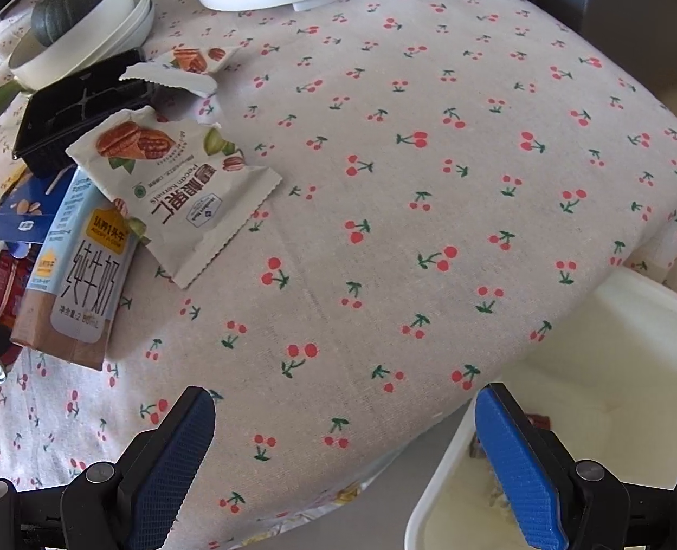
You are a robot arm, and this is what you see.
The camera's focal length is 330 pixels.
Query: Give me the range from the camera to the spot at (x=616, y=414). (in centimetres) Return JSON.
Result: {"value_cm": 34.7}
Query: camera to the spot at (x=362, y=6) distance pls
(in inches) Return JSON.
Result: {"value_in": 11.0}
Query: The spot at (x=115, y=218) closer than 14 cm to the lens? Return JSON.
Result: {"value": false}
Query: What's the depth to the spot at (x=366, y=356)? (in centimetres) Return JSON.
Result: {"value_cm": 16.6}
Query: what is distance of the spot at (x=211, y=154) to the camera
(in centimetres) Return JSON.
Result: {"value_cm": 20.6}
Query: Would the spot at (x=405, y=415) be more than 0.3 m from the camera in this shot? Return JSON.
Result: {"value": false}
